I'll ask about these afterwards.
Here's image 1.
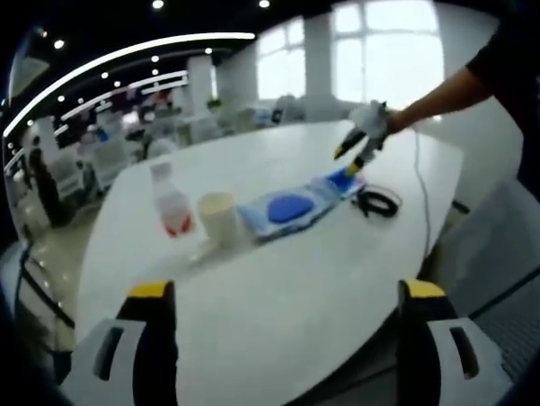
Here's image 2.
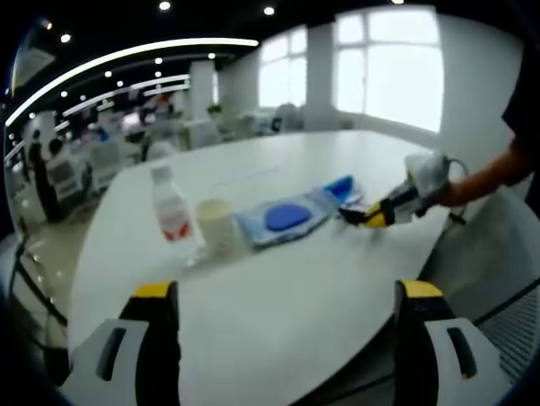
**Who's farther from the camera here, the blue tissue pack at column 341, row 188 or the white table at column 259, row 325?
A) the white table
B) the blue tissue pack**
B

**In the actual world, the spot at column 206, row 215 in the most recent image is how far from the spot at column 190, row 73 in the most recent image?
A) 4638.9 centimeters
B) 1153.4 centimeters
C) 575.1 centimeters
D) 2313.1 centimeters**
C

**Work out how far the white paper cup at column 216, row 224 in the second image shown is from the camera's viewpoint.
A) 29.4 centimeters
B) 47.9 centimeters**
A

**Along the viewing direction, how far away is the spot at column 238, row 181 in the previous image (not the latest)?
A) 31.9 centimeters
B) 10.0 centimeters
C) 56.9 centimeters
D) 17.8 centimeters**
C

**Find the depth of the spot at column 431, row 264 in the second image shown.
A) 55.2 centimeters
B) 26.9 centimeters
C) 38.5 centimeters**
B

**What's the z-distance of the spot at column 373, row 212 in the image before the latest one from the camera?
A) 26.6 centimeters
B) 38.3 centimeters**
B

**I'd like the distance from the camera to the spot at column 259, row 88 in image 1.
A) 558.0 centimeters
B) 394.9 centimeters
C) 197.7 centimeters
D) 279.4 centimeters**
B

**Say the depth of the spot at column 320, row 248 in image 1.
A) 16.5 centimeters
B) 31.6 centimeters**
B

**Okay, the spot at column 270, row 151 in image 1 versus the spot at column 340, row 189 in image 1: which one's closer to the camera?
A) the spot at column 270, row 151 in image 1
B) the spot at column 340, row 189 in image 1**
B

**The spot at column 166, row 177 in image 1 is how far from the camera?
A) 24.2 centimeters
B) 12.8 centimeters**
A

